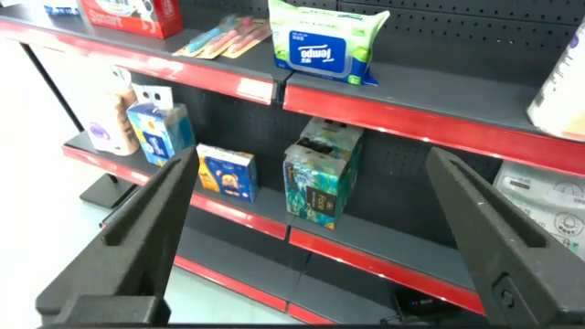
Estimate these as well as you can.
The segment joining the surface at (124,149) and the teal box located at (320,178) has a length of 59.3 cm.
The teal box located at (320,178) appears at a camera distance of 61.8 cm.
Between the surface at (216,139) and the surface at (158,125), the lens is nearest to the surface at (158,125).
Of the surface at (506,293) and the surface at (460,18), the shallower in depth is the surface at (506,293).
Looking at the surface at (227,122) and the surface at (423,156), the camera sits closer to the surface at (423,156).
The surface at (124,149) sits 85.8 cm from the camera.
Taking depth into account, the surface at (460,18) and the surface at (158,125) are 69.4 cm apart.
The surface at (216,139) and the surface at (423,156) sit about 60.7 cm from each other.
